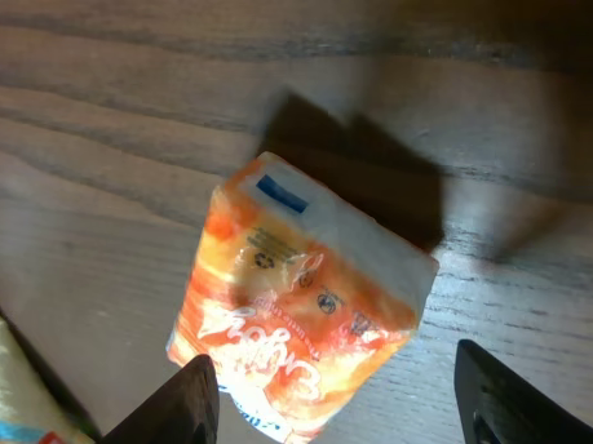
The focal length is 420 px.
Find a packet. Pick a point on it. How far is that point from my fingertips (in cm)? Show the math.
Where the fingertips would meet: pixel (323, 384), depth: about 9.5 cm
Packet: pixel (309, 285), depth: about 9.0 cm
Ahead = object depth - fingertip depth = 9.0 - 9.5 = -0.5 cm
Right of the fingertips: about -0.3 cm
Down from the fingertips: about -2.3 cm
Total distance = sqrt(ahead^2 + right^2 + down^2) = sqrt((-0.5)^2 + (-0.3)^2 + (-2.3)^2) = 2.4 cm
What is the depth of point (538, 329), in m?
0.108
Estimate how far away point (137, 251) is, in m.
0.147
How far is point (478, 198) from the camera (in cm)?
9.5
